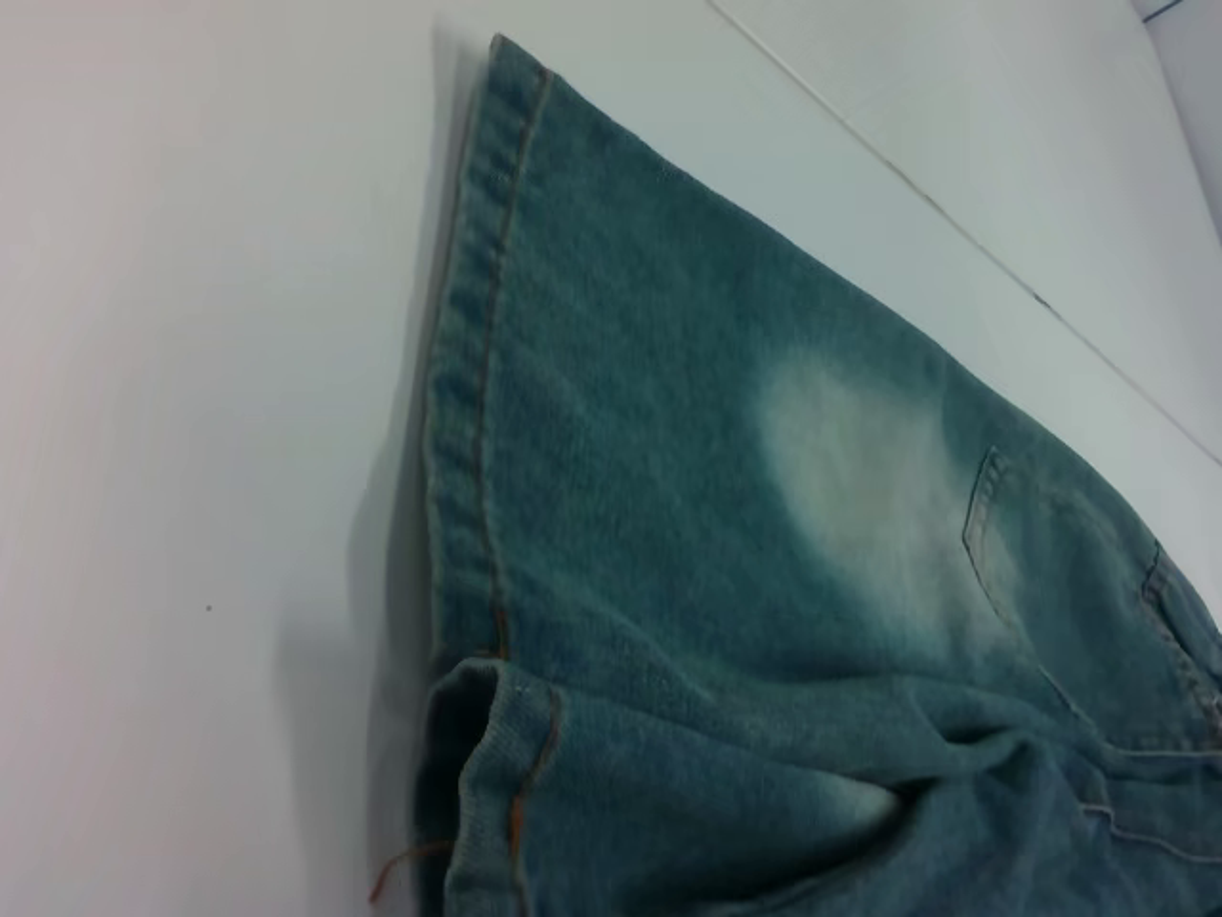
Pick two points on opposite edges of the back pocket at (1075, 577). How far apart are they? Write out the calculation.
Real span ≈ 13.4 cm
Edge pixels: (985, 459), (1206, 747)
Span in the image = sqrt((1206 - 985)^2 + (747 - 459)^2) = 363 px
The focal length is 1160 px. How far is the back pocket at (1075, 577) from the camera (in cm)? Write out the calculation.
Distance from the camera = focal length * real span / span in the image = 1160 * 13.4 / 363 = 42.8 cm
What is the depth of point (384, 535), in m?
0.237
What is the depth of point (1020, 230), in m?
0.622
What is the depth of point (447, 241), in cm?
28.2
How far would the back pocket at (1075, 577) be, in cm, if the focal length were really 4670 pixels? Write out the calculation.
Distance from the camera = focal length * real span / span in the image = 4670 * 13.4 / 363 = 172.4 cm
